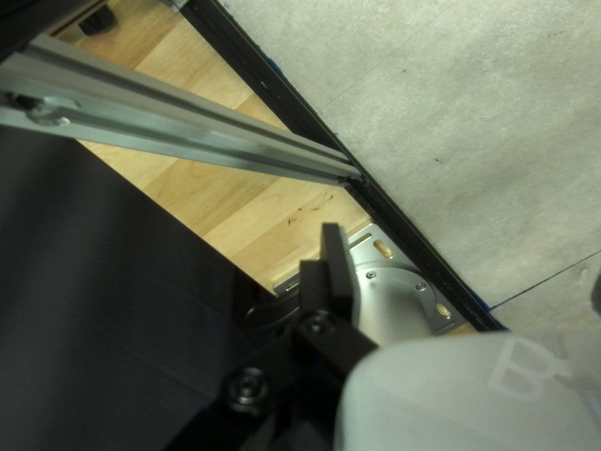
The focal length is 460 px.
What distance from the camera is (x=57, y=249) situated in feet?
1.453

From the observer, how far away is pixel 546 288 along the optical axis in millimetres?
509

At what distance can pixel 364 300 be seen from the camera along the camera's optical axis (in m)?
0.445

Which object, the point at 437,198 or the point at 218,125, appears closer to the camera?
the point at 218,125

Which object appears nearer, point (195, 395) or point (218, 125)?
point (218, 125)

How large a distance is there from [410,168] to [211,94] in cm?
17.8

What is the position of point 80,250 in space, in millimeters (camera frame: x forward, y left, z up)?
(467, 227, -26)

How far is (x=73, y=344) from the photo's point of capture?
42.1cm

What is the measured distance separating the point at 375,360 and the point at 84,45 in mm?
330

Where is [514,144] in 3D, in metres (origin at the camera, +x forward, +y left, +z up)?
(0.400, -0.179, 0.068)

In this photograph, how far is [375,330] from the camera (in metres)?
0.415

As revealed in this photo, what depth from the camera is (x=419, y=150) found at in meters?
0.396

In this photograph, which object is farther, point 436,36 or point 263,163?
point 436,36

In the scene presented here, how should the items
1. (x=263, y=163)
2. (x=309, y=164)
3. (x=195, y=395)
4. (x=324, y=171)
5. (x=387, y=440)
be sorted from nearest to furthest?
(x=387, y=440) < (x=263, y=163) < (x=309, y=164) < (x=324, y=171) < (x=195, y=395)

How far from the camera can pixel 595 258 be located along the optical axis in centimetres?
48.8

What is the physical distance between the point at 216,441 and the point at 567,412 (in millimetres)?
59

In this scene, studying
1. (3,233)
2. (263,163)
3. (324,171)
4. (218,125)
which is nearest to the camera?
(218,125)

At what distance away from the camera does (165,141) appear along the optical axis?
0.178m

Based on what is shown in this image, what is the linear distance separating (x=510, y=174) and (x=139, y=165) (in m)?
0.321

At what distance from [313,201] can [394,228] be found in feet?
0.256

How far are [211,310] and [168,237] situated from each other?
12.8 cm

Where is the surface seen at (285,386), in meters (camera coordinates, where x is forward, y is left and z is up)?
(0.097, 0.003, -0.034)

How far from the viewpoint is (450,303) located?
1.611 feet
